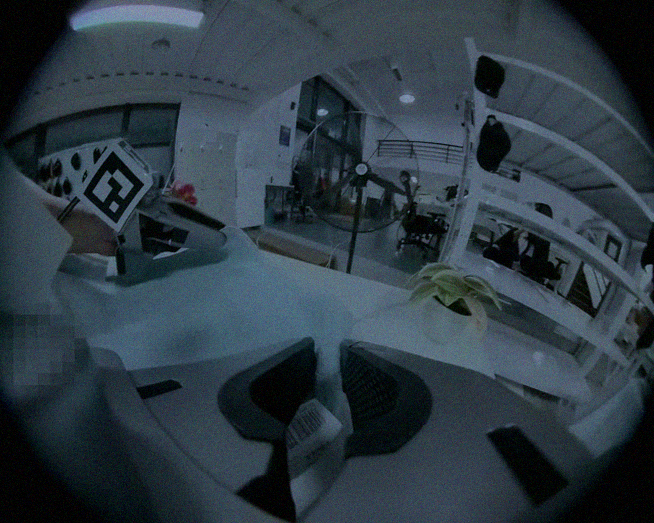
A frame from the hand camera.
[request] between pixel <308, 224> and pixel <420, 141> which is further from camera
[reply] Pixel <420, 141>
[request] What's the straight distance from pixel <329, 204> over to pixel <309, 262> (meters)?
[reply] 0.8 meters
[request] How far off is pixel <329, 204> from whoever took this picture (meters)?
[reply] 1.0 meters
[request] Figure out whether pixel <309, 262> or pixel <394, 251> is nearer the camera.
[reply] Pixel <309, 262>
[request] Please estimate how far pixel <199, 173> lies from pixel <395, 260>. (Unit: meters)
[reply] 2.9 meters
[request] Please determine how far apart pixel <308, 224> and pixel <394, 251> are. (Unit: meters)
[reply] 1.9 meters
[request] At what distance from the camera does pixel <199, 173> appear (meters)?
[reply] 1.6 meters
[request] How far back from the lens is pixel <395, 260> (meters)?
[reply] 1.7 meters
